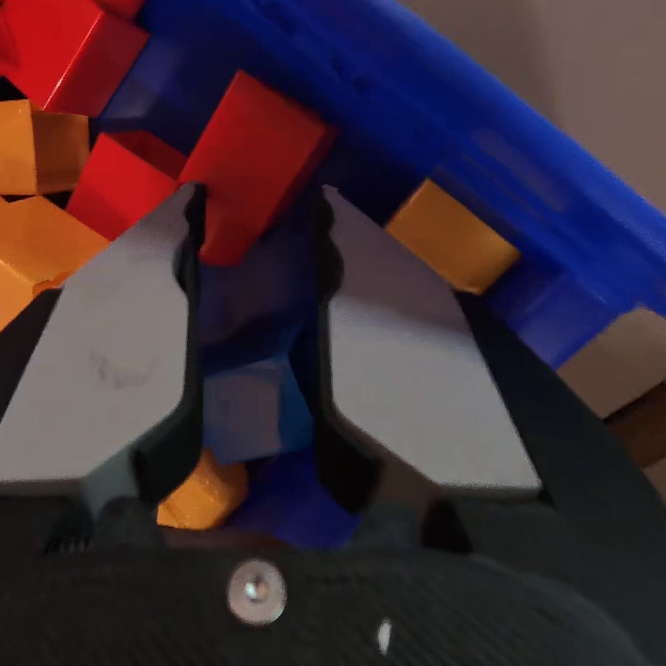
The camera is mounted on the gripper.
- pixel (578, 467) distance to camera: 7.5 centimetres
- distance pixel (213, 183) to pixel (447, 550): 11.1 centimetres
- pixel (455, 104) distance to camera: 7.6 centimetres
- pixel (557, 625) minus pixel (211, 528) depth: -13.6 centimetres
